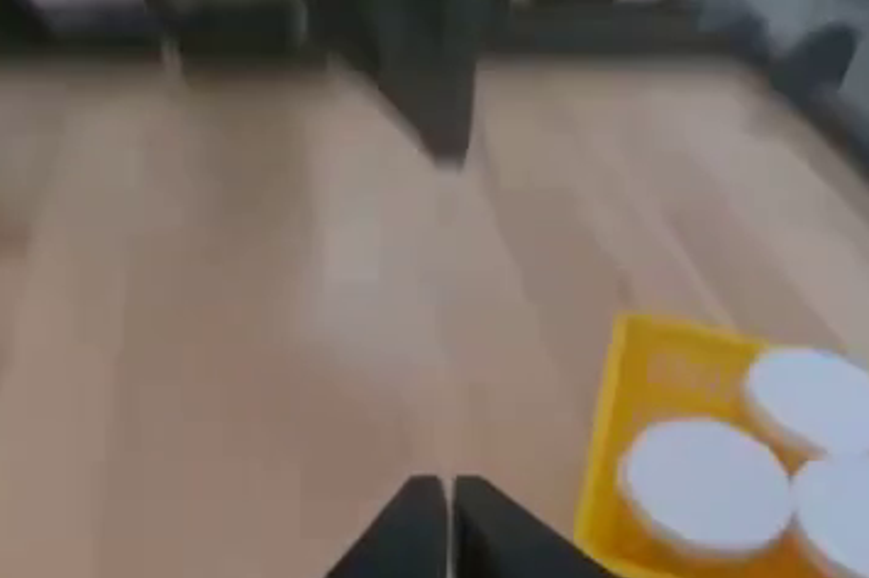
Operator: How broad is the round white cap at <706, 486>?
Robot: 4.5cm
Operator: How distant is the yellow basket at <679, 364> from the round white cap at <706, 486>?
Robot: 8.3cm
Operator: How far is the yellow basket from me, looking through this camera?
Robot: 28.9cm
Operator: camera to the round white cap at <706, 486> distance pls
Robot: 21.8cm
